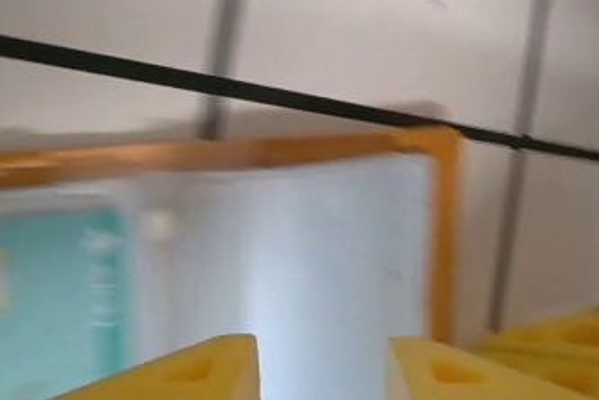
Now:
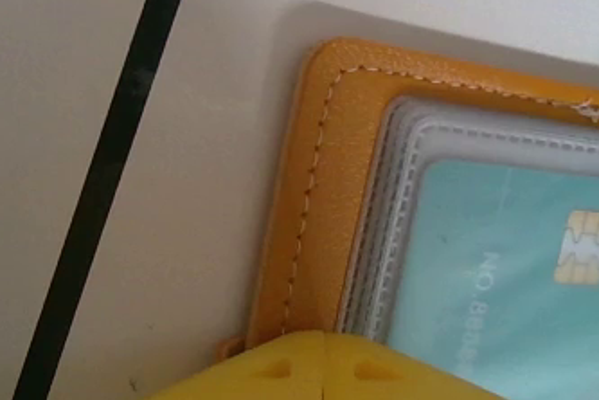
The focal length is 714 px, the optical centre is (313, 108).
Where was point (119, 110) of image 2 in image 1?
out of view
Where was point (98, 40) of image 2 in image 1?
out of view
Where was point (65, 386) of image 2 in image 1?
out of view
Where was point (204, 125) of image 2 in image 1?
out of view
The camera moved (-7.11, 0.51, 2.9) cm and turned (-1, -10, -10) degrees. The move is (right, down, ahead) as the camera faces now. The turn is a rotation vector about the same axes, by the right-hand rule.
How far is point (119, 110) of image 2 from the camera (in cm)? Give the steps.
Same point in image 1: out of view, so can't triangulate
Depth by eye ~ 8.4 cm
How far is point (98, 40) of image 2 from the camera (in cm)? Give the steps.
Same point in image 1: out of view, so can't triangulate
Depth by eye ~ 8.2 cm
